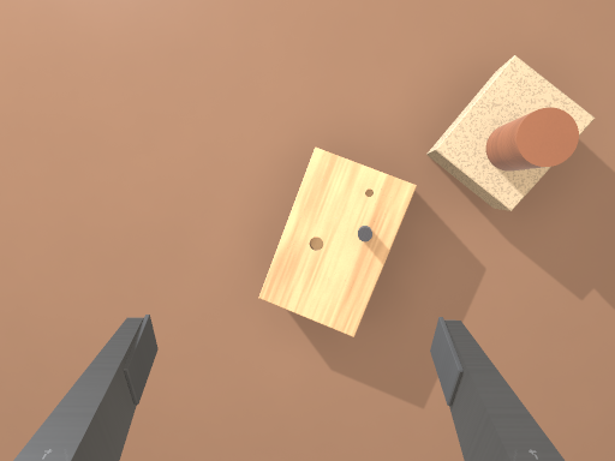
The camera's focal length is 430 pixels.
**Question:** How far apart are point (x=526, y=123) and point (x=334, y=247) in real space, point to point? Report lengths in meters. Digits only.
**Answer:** 0.12

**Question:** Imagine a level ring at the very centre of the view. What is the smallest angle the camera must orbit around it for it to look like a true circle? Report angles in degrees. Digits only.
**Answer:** 9

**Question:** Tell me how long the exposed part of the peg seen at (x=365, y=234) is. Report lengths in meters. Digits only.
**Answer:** 0.01

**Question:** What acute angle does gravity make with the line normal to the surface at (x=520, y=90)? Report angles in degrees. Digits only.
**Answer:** 0

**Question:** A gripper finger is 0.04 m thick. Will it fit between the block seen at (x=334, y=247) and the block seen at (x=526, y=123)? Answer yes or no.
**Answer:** No

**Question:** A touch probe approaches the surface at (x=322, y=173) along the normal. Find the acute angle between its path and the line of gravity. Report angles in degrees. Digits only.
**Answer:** 0

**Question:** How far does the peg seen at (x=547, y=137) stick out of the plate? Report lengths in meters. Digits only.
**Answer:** 0.05

